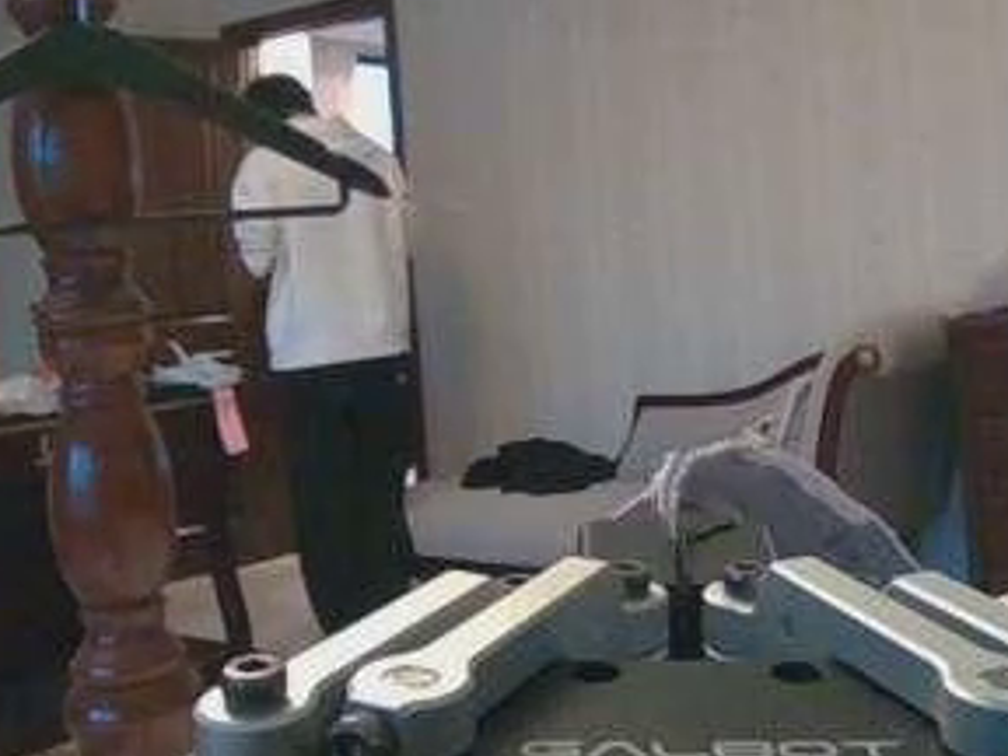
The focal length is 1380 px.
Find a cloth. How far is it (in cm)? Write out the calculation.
Position in the image: (351, 411)
Edge pixels: (292, 497), (400, 493)
Apparent span = √((400 - 292)² + (497 - 493)²) = 108 px
Real span ≈ 29.6 cm
Depth = focal length · real span / apparent span = 1380 · 29.6 / 108 = 378.2 cm
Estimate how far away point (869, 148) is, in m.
3.860
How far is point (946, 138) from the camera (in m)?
3.727
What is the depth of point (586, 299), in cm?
444.4
